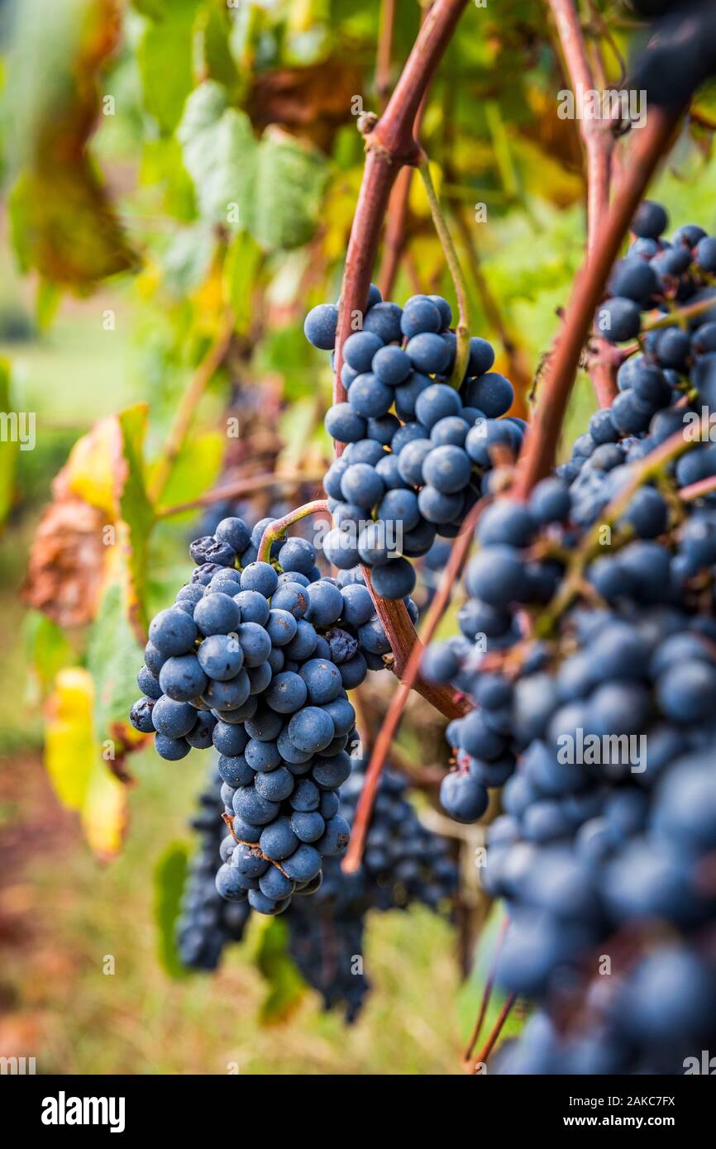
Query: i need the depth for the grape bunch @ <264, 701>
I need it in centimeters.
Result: 40.7 cm
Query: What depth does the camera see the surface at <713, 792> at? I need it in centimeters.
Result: 30.6 cm
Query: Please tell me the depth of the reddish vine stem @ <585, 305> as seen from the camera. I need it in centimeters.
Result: 33.8 cm
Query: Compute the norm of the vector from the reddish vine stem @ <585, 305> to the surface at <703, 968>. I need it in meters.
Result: 0.156 m
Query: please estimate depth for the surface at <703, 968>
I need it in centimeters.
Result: 30.0 cm
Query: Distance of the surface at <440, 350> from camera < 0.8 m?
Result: Yes
